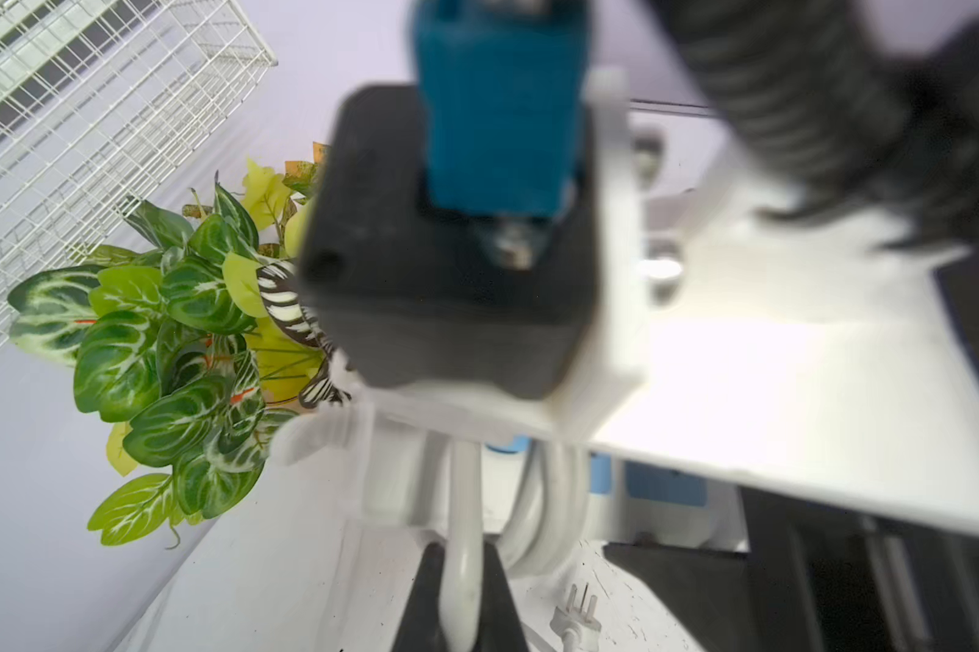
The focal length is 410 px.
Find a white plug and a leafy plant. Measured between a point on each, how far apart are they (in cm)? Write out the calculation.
White plug: pixel (573, 619), depth ≈ 31.1 cm
Leafy plant: pixel (186, 317), depth ≈ 22.4 cm
Difference across the image ≈ 31.5 cm
Depth difference = 31.1 - 22.4 = 8.7 cm
Straight-line distance = √(difference across the image² + depth difference²) = √(31.5² + 8.7²) = 32.7 cm
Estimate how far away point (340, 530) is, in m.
0.43
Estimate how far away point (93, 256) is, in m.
0.24
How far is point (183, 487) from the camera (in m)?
0.24
